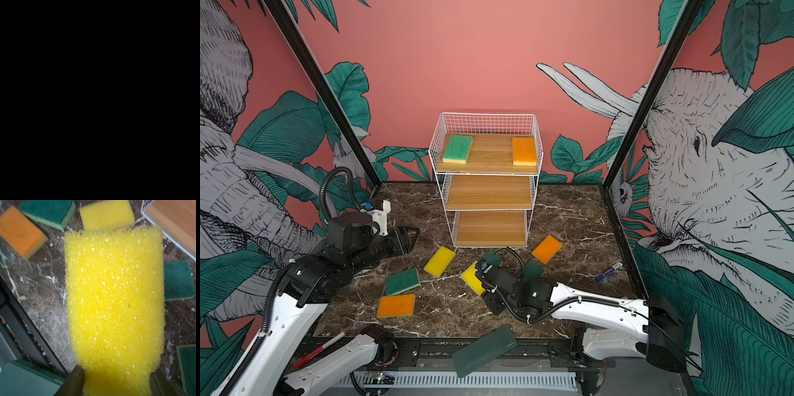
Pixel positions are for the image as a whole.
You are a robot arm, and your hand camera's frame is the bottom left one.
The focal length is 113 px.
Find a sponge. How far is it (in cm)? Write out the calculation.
Location: (114, 292)
Edge pixels: (67, 313), (164, 310)
Size in the image = √((164 − 67)² + (313 − 310)²) = 97 px
Real size ≈ 7.3 cm
Distance from the camera = focal length × real size / size in the image = 113 × 7.3 / 97 = 8.5 cm
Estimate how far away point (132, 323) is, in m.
0.079
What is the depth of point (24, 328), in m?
0.237
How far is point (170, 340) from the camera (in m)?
0.218
